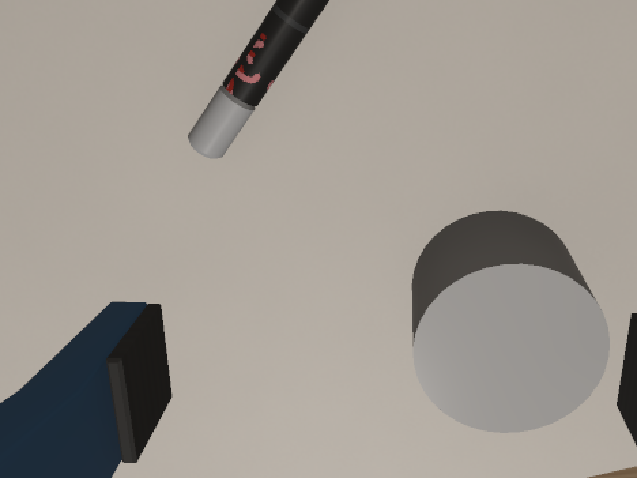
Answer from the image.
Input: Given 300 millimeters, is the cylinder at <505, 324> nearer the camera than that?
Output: yep
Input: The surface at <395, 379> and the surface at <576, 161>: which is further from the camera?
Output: surface at <395, 379>
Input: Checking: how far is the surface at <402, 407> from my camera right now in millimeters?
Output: 161
